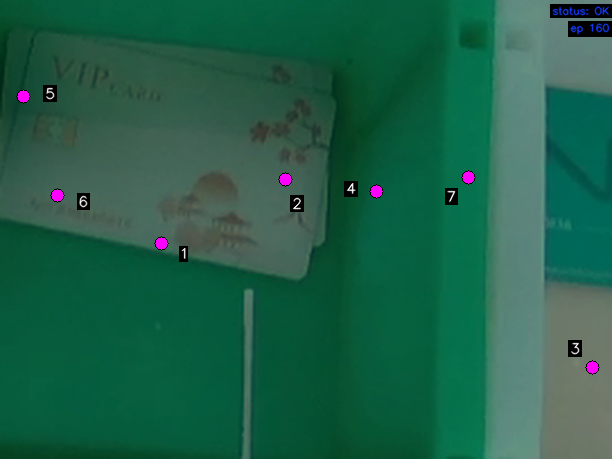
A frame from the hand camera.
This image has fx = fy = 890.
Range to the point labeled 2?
9.8 inches

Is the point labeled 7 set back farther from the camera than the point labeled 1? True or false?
False

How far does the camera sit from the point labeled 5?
9.4 inches

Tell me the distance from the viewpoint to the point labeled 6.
9.3 inches

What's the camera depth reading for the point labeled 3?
10.2 inches

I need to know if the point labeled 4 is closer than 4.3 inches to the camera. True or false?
False

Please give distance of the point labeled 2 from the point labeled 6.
2.5 inches

